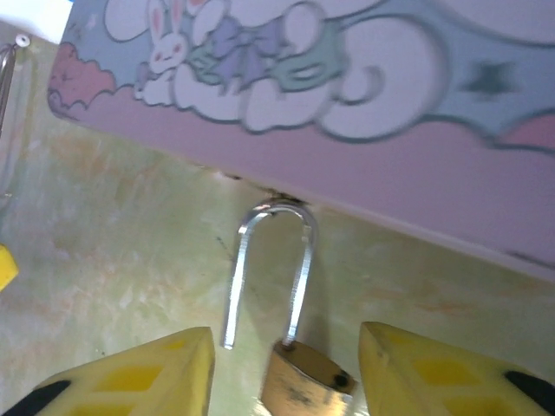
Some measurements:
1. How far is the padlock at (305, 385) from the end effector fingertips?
Distance is 1.1 in.
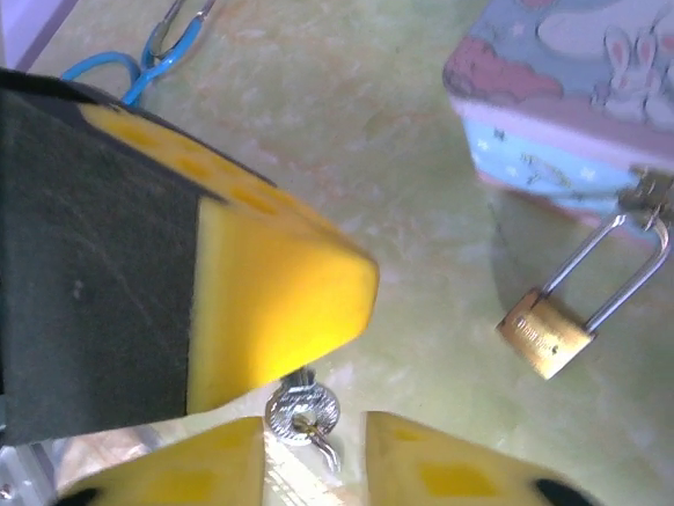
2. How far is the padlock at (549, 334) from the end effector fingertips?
Distance is 5.2 in.
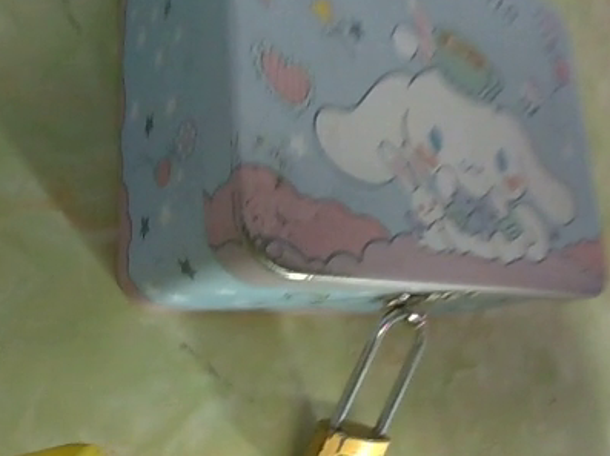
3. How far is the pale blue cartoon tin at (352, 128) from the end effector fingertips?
Distance is 3.6 in.
